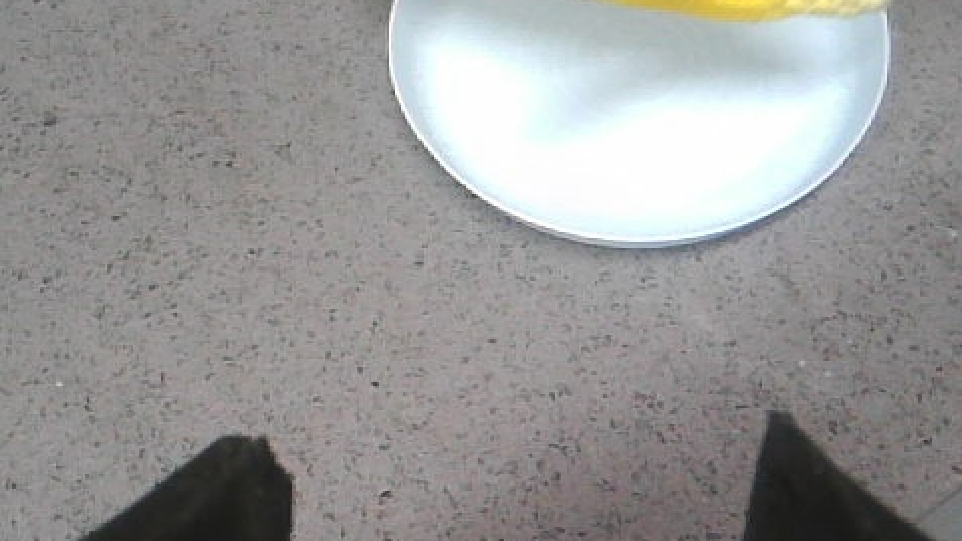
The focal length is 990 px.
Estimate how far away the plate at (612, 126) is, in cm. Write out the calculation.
Actual size ≈ 16.4 cm
Opposite edges: (397, 88), (857, 142)
Apparent size = √((857 − 397)² + (142 − 88)²) = 463 px
Distance from the camera = focal length × actual size / apparent size = 990 × 16.4 / 463 = 35.1 cm
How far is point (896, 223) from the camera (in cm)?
34.7
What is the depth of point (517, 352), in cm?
33.0
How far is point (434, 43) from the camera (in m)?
0.384
